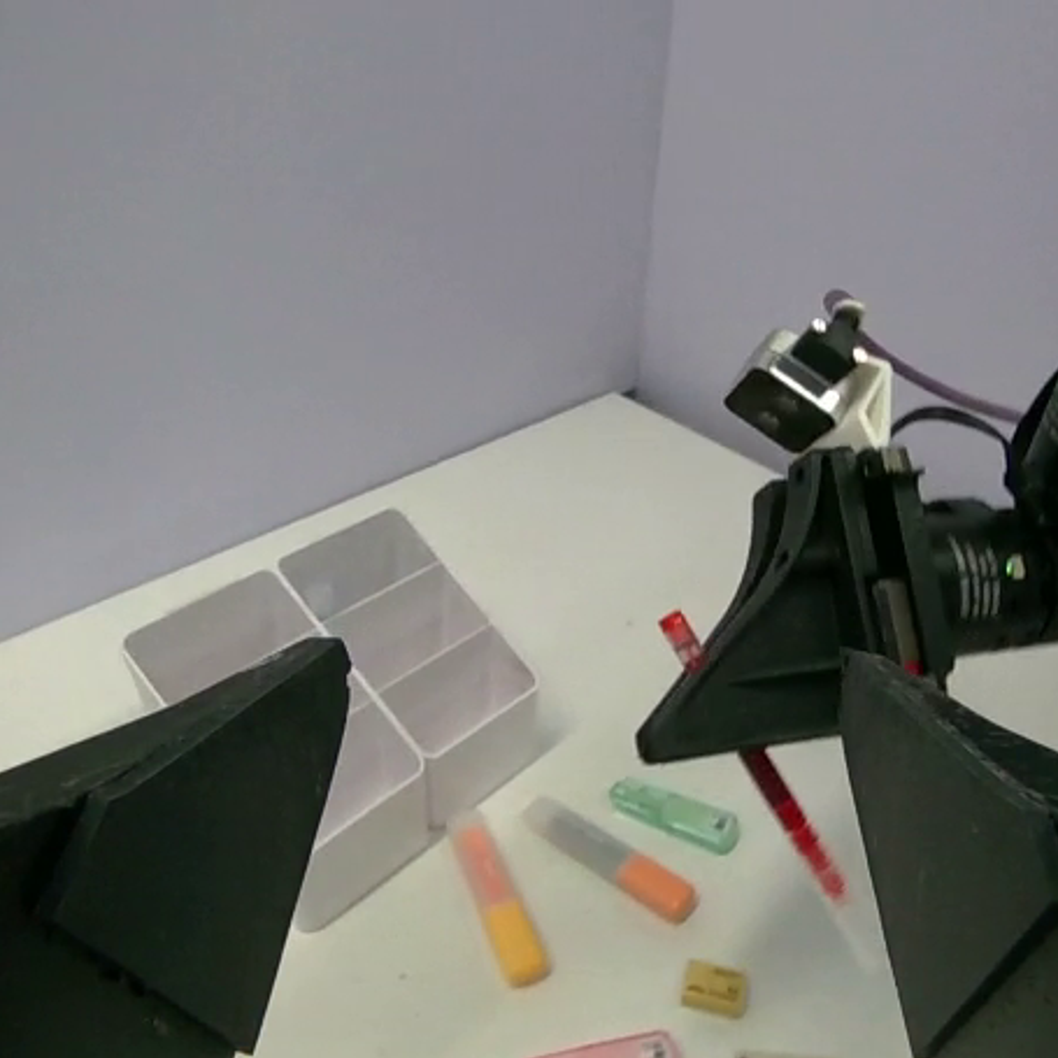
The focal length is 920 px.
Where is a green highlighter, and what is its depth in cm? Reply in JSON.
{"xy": [668, 812], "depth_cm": 58.1}
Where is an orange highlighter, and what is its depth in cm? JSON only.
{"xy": [519, 952], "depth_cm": 49.1}
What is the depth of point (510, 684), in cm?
60.0
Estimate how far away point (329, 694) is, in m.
0.143
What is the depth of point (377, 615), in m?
0.576
